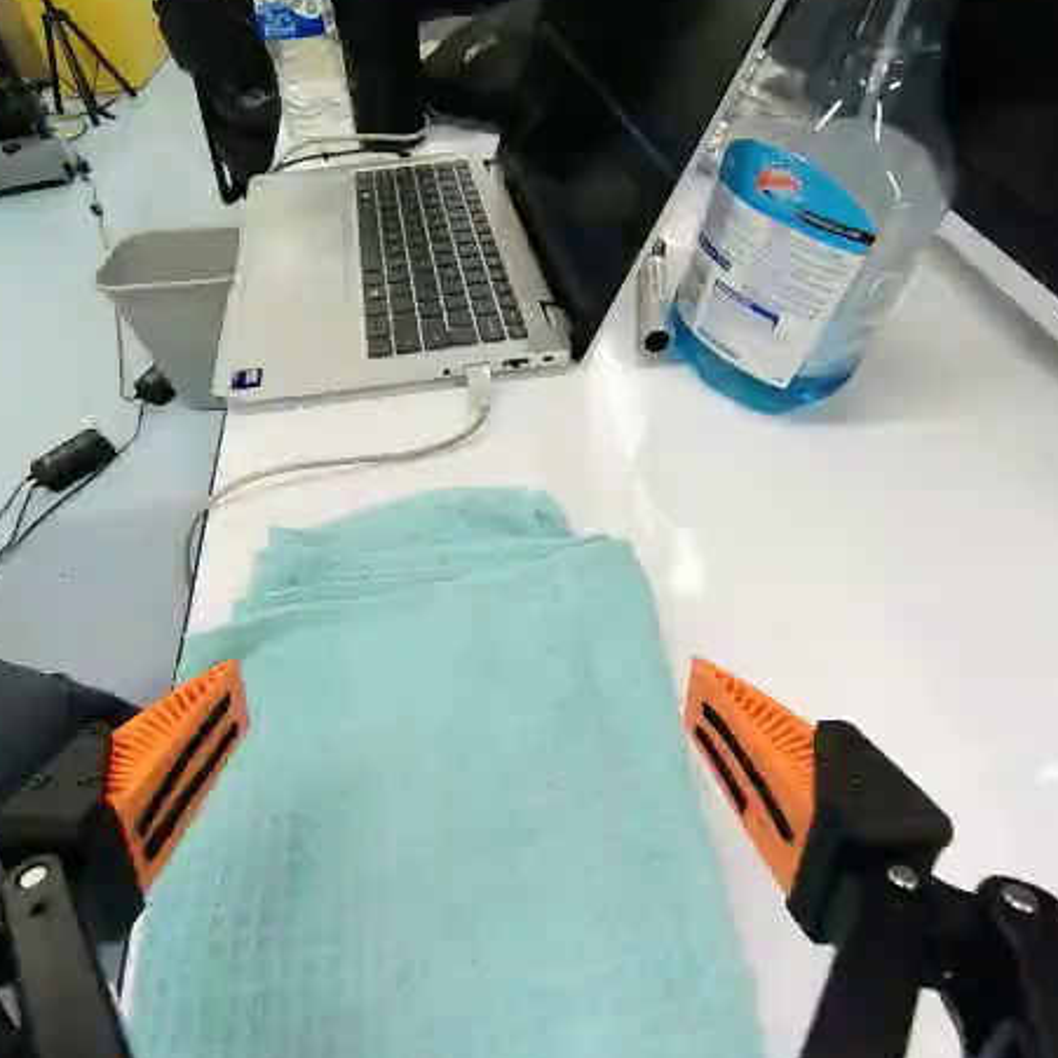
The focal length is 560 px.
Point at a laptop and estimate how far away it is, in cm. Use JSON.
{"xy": [421, 268], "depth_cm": 40.6}
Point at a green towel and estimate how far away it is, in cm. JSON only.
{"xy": [442, 878], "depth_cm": 19.2}
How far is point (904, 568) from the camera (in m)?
0.26
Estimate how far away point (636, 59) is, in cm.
30.9
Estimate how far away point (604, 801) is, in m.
0.20
